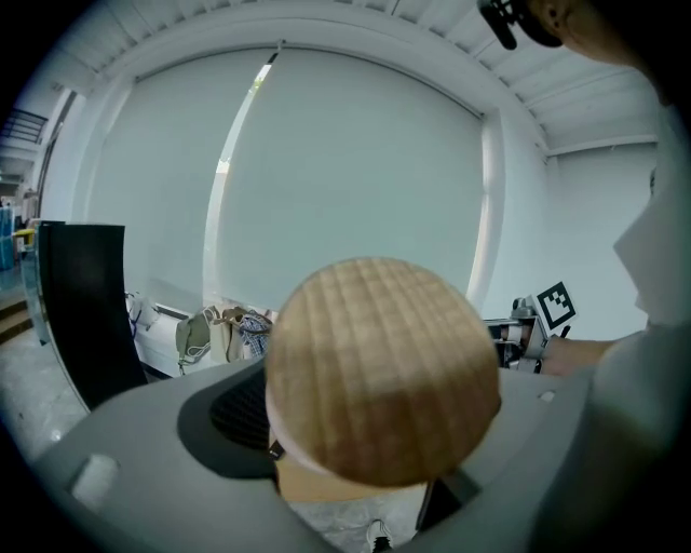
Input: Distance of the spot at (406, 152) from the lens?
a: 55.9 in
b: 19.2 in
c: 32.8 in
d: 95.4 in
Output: c: 32.8 in
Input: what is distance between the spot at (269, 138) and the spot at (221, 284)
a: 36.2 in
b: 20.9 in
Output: a: 36.2 in
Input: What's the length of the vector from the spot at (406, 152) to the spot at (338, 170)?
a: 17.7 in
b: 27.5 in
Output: a: 17.7 in
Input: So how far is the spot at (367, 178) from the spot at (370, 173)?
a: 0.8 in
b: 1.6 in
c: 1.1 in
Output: b: 1.6 in
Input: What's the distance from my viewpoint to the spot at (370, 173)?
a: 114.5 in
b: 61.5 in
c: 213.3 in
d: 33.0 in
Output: d: 33.0 in
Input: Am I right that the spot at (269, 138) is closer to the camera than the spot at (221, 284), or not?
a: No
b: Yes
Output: b: Yes
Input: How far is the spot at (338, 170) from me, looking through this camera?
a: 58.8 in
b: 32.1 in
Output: b: 32.1 in
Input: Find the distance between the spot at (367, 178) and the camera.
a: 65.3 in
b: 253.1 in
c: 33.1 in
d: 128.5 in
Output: c: 33.1 in
